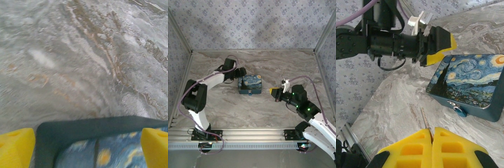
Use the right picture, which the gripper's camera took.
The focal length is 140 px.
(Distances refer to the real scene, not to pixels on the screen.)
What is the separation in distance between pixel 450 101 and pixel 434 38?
0.138m

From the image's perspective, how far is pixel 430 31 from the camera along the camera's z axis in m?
0.292

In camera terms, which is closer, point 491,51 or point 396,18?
point 396,18

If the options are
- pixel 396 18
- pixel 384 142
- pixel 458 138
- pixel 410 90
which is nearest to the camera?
pixel 458 138

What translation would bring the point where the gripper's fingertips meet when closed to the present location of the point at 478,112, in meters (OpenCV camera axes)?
(0.111, 0.023, 0.173)

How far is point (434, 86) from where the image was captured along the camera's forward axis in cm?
34.6

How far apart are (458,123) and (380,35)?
0.264m

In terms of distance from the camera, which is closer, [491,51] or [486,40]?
[491,51]

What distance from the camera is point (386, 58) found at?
31.89 inches

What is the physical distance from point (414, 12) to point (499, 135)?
2.699 feet

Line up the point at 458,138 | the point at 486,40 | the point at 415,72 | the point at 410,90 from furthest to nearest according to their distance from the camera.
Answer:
the point at 415,72 > the point at 410,90 > the point at 486,40 > the point at 458,138

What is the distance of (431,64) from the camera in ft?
0.991

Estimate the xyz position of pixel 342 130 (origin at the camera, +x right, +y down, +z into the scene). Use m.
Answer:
(-0.385, 0.231, 0.711)

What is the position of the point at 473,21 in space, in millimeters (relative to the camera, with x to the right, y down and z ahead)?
(210, -246, 523)

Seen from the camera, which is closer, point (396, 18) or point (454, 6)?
point (396, 18)

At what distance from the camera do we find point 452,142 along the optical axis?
0.231 ft

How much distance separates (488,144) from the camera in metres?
0.264

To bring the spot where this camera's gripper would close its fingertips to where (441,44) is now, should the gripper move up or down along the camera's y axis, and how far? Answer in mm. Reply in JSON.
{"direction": "up", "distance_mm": 117}

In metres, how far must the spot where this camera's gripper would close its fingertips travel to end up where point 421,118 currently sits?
0.333

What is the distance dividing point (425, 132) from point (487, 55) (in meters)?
0.272

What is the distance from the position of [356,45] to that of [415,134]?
230 millimetres

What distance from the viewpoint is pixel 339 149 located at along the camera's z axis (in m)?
0.438

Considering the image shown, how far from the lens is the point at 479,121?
0.301 m

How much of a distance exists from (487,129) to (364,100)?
0.663 metres

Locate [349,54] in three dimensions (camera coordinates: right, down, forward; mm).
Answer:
(-128, -54, 259)

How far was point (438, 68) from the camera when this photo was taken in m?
0.378

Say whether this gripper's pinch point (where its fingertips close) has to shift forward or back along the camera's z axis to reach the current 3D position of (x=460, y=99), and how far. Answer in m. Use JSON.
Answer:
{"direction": "forward", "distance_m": 0.182}
